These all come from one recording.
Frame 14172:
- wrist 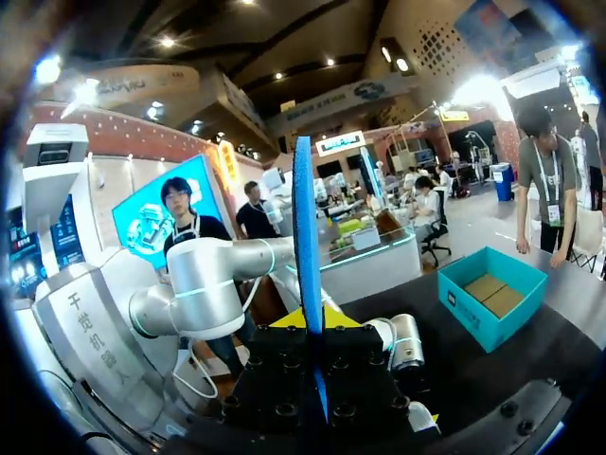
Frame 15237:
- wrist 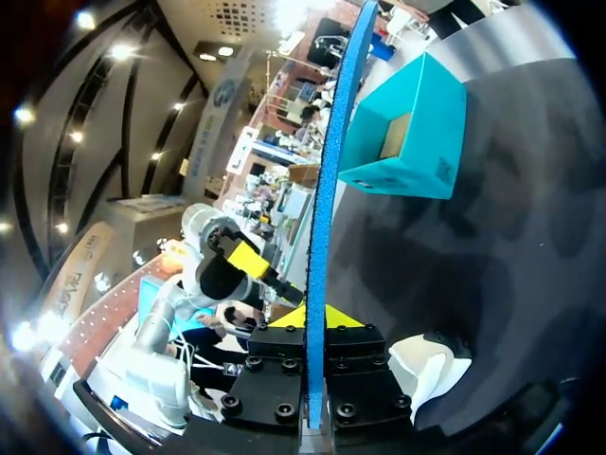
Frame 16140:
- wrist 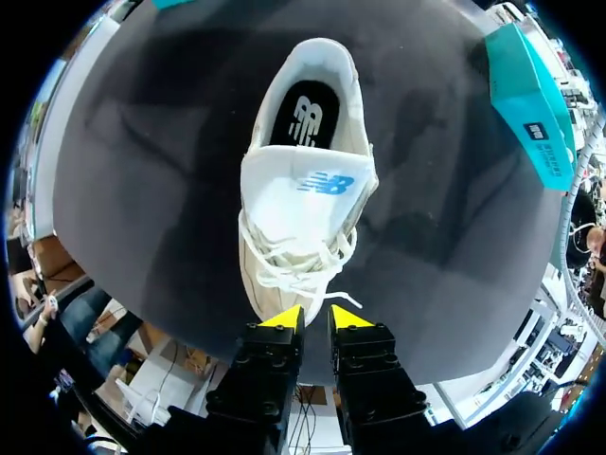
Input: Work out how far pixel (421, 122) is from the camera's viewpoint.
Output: 0.22 meters
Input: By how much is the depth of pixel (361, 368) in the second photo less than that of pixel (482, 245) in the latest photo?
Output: 0.21 meters
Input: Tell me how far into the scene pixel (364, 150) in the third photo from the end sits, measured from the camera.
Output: 2.73 meters
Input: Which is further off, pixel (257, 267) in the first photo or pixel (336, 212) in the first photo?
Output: Pixel (336, 212) in the first photo
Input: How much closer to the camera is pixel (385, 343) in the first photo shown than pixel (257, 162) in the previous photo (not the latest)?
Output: 5.47 meters
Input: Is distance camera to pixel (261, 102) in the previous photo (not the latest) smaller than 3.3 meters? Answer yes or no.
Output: No
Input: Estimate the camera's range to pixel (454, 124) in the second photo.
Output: 0.28 meters
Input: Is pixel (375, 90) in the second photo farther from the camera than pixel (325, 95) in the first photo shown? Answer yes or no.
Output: No
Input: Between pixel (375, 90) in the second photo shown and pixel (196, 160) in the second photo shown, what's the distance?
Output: 6.75 meters
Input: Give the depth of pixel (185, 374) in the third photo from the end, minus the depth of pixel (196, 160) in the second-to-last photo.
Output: -4.69 meters
